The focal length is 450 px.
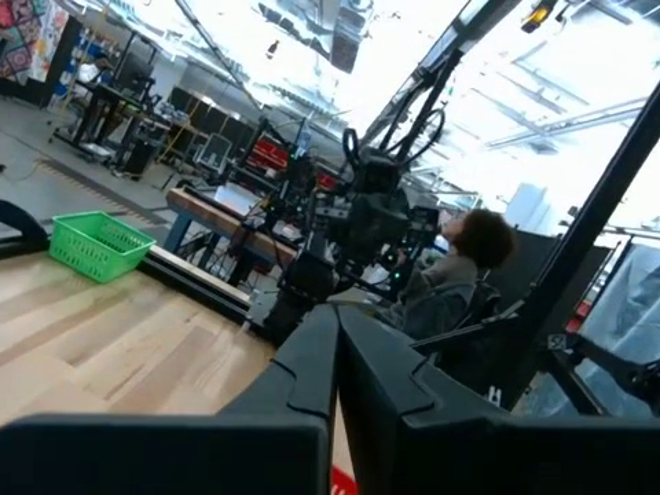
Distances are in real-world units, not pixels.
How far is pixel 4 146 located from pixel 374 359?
5188 millimetres

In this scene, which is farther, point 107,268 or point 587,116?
point 587,116

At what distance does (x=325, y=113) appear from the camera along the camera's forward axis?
493.5 cm

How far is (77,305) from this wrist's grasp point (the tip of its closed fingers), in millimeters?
521

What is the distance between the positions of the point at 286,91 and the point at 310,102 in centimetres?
28.9

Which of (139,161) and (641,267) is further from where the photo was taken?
(139,161)

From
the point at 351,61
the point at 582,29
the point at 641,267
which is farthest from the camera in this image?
the point at 351,61

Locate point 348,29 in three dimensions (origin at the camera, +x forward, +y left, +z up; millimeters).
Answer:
(4479, -178, 2181)

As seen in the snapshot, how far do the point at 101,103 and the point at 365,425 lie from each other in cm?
580.2

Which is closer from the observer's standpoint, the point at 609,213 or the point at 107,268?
the point at 107,268

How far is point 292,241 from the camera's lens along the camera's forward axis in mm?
1945

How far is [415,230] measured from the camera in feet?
2.072

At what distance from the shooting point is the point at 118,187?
15.420 ft

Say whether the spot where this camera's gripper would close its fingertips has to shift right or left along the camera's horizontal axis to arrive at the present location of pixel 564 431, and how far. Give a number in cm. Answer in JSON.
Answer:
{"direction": "right", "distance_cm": 1.7}

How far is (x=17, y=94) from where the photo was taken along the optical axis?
5.012m

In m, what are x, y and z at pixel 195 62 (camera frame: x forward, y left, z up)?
(4.964, 1.527, 2.101)

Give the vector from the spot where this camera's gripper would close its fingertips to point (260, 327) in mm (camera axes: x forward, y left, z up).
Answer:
(637, 121, -116)

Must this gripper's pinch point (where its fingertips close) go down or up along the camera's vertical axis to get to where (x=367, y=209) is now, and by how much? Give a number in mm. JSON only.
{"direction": "up", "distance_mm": 68}

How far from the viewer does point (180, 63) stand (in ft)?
16.303

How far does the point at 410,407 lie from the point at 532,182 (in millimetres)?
5249

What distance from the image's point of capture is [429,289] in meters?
2.074

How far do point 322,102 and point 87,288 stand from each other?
15.243 feet

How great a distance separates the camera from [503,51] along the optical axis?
155.55 inches

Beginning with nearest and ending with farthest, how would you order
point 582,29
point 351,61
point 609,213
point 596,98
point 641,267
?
point 609,213
point 641,267
point 582,29
point 596,98
point 351,61

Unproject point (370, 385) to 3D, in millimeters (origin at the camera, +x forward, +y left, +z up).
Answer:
(75, -7, -23)

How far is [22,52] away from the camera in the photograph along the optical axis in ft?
15.427

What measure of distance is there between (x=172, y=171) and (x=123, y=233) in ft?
16.085
